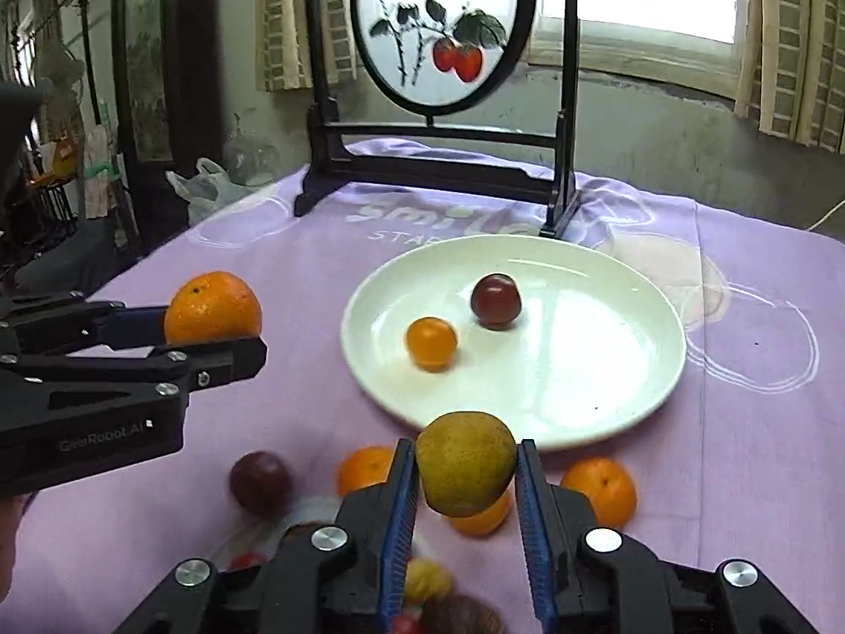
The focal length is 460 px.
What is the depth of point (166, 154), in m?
1.326
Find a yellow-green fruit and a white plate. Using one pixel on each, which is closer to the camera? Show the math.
Yellow-green fruit: pixel (466, 463), depth ≈ 10.2 cm
White plate: pixel (585, 382), depth ≈ 31.6 cm
Compare the depths: 10.2 < 31.6
Closer: yellow-green fruit
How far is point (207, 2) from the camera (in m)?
1.068
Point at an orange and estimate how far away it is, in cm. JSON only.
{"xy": [213, 309], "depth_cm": 16.2}
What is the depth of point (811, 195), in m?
0.838
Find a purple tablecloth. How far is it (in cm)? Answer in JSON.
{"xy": [800, 463], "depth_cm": 24.3}
